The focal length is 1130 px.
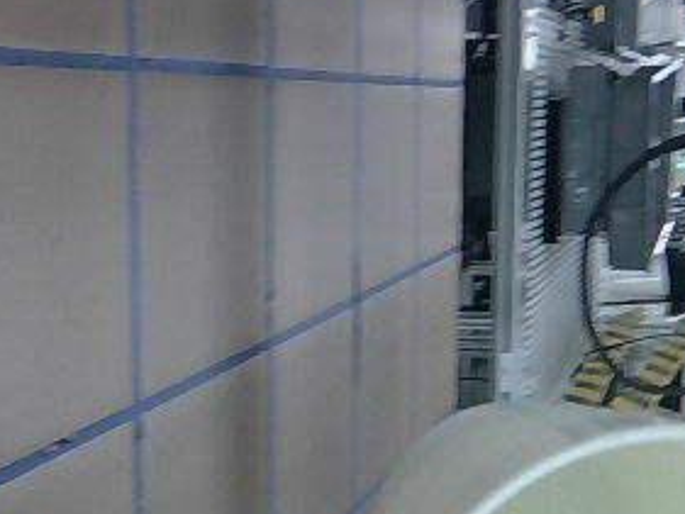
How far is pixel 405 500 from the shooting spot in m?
0.188

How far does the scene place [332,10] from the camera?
1.135 metres

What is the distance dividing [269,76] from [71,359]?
380 mm

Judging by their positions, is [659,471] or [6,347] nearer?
[659,471]

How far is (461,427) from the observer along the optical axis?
0.207m

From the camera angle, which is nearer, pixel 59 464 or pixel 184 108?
pixel 59 464

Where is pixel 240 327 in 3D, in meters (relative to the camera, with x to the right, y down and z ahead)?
(-0.087, 0.060, 0.950)

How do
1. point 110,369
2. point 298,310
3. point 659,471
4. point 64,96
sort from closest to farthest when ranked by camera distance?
point 659,471
point 64,96
point 110,369
point 298,310

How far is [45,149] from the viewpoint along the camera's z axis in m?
0.673

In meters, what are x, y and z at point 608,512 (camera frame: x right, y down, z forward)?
(0.048, 0.047, 0.207)

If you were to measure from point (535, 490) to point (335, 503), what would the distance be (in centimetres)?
101.6

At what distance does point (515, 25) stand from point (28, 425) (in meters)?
1.618

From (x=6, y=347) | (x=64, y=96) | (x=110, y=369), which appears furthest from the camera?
(x=110, y=369)

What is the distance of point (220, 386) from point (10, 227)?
1.026 ft

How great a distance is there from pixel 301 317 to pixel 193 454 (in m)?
0.242

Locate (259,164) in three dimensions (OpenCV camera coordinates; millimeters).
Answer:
(-72, -80, 977)

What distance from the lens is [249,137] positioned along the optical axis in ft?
3.142

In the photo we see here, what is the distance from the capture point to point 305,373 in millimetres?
1104

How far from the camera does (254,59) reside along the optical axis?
959 mm

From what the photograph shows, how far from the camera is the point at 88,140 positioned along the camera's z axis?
28.24 inches

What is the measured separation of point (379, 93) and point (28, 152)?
68.4 centimetres

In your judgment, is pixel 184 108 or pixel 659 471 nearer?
pixel 659 471

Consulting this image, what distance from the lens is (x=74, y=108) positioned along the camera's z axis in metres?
0.701
